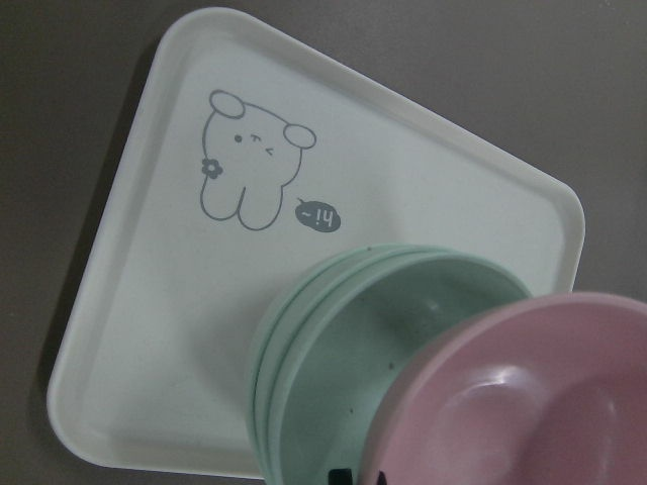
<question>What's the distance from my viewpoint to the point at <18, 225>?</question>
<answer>roughly 20.1cm</answer>
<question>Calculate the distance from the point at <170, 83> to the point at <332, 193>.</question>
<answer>roughly 10.0cm</answer>
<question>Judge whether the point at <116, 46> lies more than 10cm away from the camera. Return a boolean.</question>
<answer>true</answer>
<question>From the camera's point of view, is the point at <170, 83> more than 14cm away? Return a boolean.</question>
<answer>true</answer>
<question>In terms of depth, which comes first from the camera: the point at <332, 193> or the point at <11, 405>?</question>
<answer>the point at <11, 405></answer>
